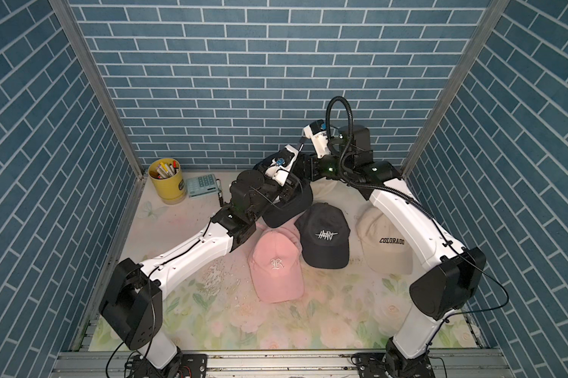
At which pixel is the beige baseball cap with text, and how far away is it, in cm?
(381, 245), 95.4 cm
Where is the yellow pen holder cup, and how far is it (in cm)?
(167, 180), 101.0 cm
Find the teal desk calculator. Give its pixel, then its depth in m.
(197, 186), 1.149 m
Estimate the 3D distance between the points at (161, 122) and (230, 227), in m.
0.687
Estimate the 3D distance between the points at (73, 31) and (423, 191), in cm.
134.1
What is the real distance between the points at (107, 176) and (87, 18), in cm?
49.8
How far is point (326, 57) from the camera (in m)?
0.887
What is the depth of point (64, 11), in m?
0.765
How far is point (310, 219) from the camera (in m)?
0.986
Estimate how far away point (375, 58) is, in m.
0.895
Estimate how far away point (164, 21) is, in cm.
80.9
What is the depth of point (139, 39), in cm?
85.0
